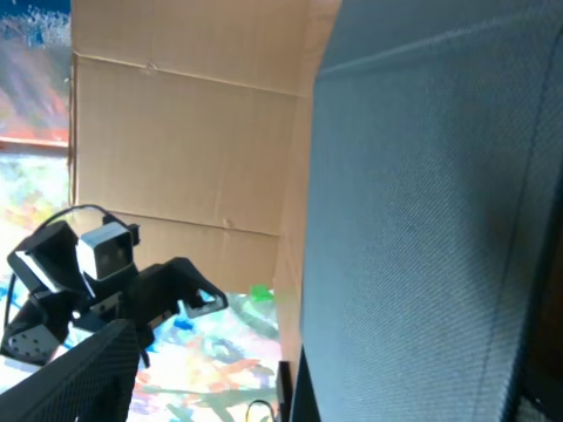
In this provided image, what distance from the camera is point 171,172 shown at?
995 millimetres

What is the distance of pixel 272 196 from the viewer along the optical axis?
1049 mm

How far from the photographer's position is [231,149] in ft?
3.244

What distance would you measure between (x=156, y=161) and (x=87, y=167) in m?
0.178

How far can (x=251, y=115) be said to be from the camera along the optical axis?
0.959m

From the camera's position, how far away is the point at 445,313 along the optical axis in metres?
0.083

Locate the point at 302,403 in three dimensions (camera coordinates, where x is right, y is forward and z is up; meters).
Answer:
(0.015, 0.292, -0.148)

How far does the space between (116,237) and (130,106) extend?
66.9 cm

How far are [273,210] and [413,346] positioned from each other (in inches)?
38.27

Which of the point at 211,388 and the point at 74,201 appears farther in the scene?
the point at 211,388

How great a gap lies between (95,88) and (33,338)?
2.222ft

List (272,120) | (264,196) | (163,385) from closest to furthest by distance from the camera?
(272,120)
(264,196)
(163,385)

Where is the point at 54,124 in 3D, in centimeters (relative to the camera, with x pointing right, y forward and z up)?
(-56.6, 91.7, 21.5)

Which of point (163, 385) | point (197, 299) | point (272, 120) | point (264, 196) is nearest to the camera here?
point (197, 299)

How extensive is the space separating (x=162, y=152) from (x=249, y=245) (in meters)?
0.356

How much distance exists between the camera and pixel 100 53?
0.868 meters

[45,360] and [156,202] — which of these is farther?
[156,202]

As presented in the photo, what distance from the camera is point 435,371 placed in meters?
0.088

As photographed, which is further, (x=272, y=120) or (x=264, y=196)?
(x=264, y=196)

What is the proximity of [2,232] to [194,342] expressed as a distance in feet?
2.113

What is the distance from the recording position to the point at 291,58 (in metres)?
0.916

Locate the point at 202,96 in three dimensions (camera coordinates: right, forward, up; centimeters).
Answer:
(-19.6, 93.0, 28.3)

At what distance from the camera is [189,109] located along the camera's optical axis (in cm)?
93.8
